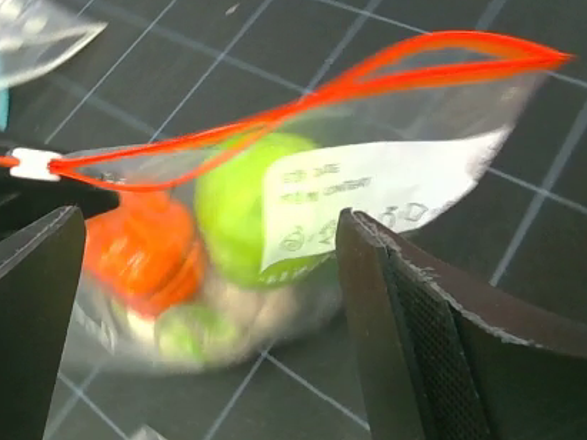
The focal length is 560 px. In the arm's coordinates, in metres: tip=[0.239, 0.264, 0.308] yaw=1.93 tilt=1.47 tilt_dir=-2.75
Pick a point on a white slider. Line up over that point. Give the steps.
White slider: pixel (24, 163)
Going straight down, the gripper lands at: (335, 409)
Offset right in the picture ≈ -0.078 m
Offset up in the picture ≈ 0.043 m
Picture right, in the arm's axes = (cos(yaw), sin(yaw)) = (cos(1.93), sin(1.93)) = (-0.352, 0.936)
Picture up, in the arm's axes = (-sin(yaw), cos(yaw)) = (-0.936, -0.352)
Move = offset right × picture right + offset up × picture up = -0.078 × (-0.352, 0.936) + 0.043 × (-0.936, -0.352) = (-0.013, -0.088) m
Goal = tip + move = (0.239, 0.264) + (-0.013, -0.088) = (0.226, 0.176) m
Distance to move = √((-0.013)² + (-0.088)²) = 0.089 m
Lined up already (within 0.02 m)? 0.089 ≥ 0.02, so no
